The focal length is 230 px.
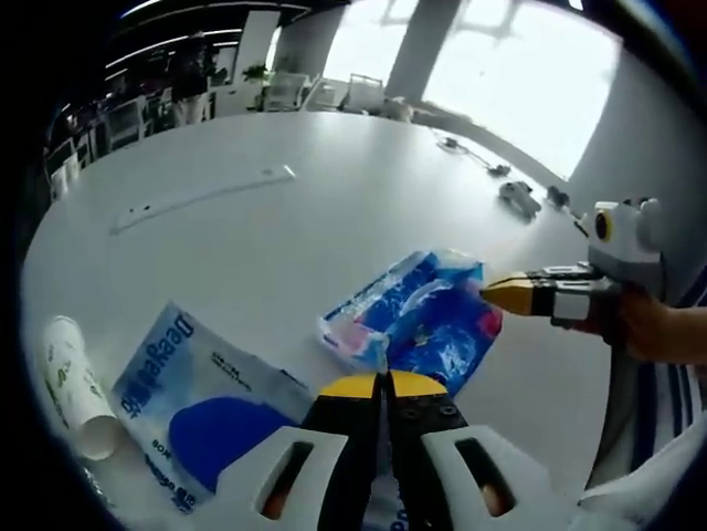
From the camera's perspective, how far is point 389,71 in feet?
7.22

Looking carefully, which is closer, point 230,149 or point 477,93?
point 230,149

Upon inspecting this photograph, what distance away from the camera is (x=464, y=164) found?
69.8 centimetres

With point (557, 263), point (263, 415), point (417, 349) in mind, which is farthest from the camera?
point (557, 263)

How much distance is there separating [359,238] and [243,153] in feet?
1.03

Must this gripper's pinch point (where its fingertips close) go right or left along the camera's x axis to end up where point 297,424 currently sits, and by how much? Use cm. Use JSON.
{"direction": "left", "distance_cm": 4.4}

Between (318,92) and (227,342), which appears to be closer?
(227,342)

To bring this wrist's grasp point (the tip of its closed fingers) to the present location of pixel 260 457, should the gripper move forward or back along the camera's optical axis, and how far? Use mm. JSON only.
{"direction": "back", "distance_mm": 79}

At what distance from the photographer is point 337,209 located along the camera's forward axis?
288 mm

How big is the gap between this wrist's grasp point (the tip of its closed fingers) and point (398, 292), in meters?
0.07

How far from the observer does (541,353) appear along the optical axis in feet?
0.69

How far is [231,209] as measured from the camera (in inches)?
9.31

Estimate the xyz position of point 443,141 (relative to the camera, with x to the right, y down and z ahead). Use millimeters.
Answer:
(314, -615, 943)

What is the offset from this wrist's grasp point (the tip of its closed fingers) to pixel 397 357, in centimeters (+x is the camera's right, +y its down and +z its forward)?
(1.5, 0.1, 1.1)

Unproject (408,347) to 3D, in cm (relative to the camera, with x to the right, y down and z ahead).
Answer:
(2.0, 4.8, 14.4)

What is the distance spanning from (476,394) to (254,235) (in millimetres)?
258

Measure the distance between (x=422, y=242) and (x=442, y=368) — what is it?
180 mm

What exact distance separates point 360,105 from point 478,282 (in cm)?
213.9

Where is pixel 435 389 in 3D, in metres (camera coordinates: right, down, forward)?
(0.024, 0.048, 0.085)

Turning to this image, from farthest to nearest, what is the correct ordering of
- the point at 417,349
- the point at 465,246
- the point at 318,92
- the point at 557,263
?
1. the point at 318,92
2. the point at 557,263
3. the point at 465,246
4. the point at 417,349

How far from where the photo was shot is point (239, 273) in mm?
182

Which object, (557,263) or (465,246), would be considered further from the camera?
(557,263)

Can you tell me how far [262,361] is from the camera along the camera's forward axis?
0.412ft

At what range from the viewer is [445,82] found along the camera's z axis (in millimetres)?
1770

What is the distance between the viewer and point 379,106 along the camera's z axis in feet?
5.92

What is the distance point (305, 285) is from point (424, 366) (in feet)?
0.39

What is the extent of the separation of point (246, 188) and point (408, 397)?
317mm
